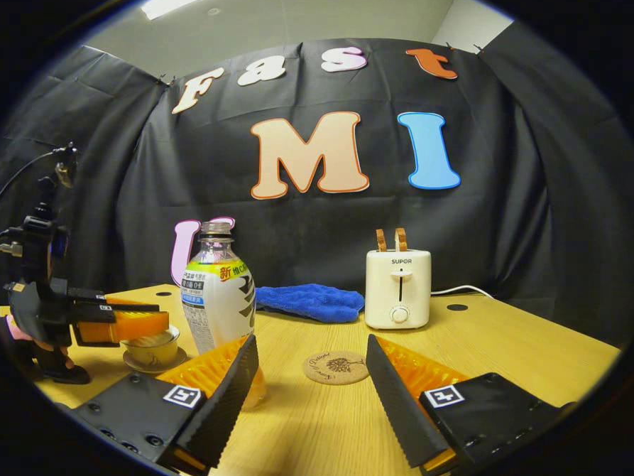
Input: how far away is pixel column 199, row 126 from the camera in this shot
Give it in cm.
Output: 81.5 centimetres
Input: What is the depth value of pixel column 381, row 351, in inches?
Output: 4.5 inches
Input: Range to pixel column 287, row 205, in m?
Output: 0.703 metres
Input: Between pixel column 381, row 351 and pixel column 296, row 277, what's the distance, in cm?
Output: 59.5 centimetres
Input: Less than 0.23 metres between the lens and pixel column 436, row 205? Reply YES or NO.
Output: NO
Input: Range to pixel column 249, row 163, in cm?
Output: 73.3 centimetres
